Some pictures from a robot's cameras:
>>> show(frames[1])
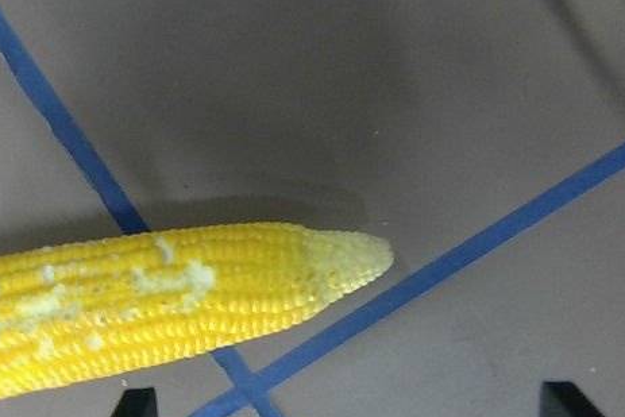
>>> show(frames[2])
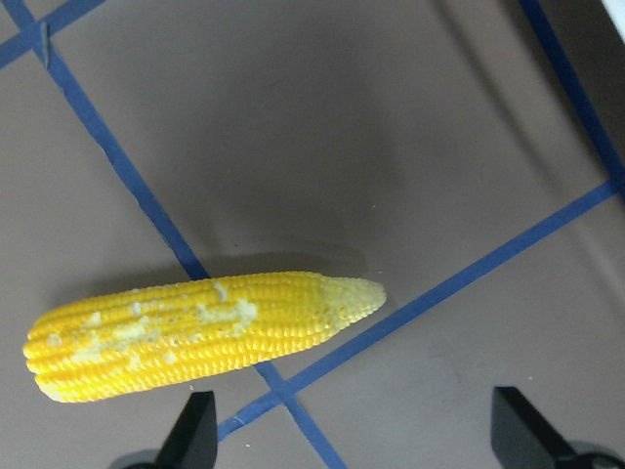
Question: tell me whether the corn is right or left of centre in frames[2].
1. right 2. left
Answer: 2.

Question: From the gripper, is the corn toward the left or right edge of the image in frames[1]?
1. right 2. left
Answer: 2.

